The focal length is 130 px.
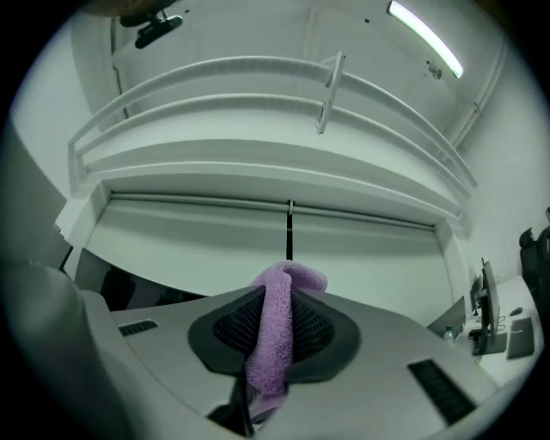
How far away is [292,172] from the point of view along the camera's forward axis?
76.8 cm

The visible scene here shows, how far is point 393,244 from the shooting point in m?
0.82

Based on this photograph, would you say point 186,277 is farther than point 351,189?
No

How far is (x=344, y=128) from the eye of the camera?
63.8 cm

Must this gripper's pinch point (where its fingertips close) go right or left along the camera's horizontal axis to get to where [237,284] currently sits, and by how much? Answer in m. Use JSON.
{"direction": "left", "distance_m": 0.191}

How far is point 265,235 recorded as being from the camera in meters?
0.78

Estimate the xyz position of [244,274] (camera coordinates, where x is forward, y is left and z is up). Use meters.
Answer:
(0.644, 0.167, -0.282)

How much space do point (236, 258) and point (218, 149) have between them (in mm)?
712

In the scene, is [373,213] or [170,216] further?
[373,213]

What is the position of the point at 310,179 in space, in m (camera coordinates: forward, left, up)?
(0.751, -0.207, 0.252)

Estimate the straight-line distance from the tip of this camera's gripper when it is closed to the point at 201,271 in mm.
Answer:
683

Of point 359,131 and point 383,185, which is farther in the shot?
point 383,185

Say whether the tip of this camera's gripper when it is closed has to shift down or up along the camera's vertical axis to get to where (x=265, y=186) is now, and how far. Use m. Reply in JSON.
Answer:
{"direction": "up", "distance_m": 0.264}

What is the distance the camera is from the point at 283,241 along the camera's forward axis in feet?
2.52

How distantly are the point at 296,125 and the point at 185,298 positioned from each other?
0.90 metres

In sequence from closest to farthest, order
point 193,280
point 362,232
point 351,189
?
point 193,280 < point 351,189 < point 362,232

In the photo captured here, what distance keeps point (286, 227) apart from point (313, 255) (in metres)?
0.24

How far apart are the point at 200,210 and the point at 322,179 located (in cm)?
83.1

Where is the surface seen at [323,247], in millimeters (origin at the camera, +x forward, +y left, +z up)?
(768, -292, -162)

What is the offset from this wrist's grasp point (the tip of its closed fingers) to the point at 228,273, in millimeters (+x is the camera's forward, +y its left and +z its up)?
(528, 246, -225)

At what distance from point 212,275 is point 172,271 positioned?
0.25 metres

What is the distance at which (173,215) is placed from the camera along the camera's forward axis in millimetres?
770

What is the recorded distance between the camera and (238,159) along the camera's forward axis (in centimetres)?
83.0

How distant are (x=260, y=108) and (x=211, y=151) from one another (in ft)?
1.42

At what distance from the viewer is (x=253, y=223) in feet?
2.65

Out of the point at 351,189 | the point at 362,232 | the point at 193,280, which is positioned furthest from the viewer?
the point at 362,232

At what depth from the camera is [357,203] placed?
842 millimetres
